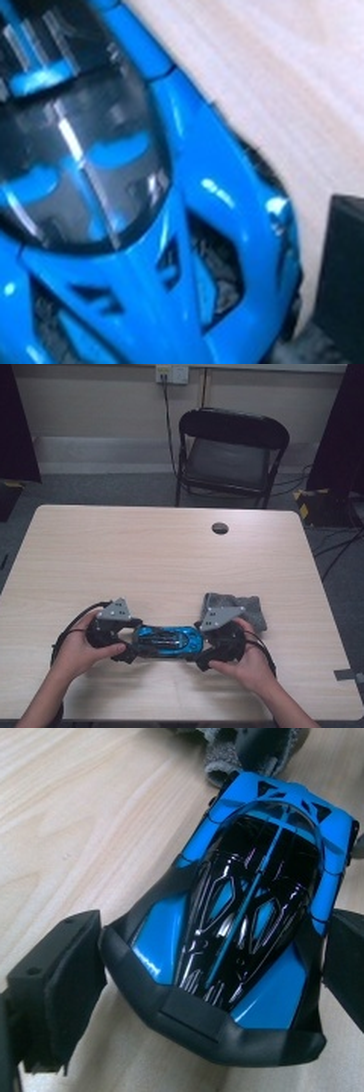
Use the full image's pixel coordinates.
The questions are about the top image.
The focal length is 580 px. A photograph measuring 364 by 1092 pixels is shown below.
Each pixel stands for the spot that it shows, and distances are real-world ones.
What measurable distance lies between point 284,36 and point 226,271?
0.090m

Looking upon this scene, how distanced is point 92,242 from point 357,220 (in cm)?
4.1

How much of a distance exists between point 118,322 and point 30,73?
0.162ft

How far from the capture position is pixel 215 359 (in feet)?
0.324

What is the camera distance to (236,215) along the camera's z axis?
95mm

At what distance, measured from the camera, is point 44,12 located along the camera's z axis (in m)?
0.113

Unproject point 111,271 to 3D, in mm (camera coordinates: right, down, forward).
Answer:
(-12, 15, 98)

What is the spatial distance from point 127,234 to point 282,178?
0.177 feet

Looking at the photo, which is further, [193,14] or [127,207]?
[193,14]

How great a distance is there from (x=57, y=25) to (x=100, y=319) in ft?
0.189

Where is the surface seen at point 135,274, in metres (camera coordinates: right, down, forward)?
(-0.008, 0.016, 0.099)

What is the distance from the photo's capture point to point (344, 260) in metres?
0.089

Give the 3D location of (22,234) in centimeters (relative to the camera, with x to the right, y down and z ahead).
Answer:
(-2.8, 0.9, 9.9)

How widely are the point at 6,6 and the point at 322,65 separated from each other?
0.087m

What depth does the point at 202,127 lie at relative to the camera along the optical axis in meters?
0.102

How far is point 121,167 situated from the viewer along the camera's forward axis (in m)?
0.106

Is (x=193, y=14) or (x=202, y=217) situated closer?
(x=202, y=217)

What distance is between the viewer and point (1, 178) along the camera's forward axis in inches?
3.96

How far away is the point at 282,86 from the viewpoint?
15.8cm

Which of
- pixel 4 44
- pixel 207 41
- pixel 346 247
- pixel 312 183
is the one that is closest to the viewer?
pixel 346 247

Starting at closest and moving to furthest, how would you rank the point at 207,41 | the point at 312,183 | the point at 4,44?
the point at 4,44, the point at 312,183, the point at 207,41

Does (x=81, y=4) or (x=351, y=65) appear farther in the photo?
(x=351, y=65)

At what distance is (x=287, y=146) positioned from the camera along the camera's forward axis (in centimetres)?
14.8
